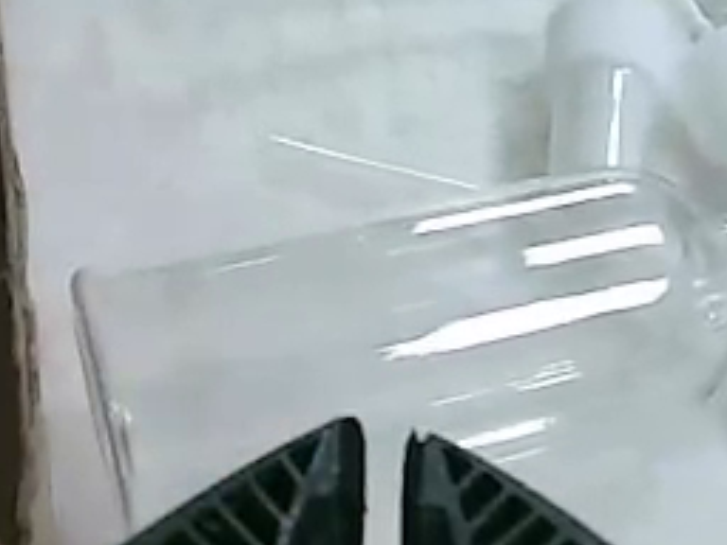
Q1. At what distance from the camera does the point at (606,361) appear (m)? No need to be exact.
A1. I'd say 0.22 m.

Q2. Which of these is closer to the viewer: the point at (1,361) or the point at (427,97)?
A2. the point at (1,361)

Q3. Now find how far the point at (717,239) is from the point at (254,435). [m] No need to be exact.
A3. 0.09 m or so.

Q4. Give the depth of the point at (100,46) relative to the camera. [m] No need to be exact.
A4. Roughly 0.24 m.

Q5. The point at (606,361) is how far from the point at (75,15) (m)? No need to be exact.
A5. Close to 0.12 m.

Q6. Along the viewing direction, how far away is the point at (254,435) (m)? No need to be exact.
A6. I'd estimate 0.20 m.

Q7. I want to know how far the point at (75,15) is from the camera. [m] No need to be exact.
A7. 0.24 m or so.

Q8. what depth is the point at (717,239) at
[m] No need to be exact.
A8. 0.23 m or so.

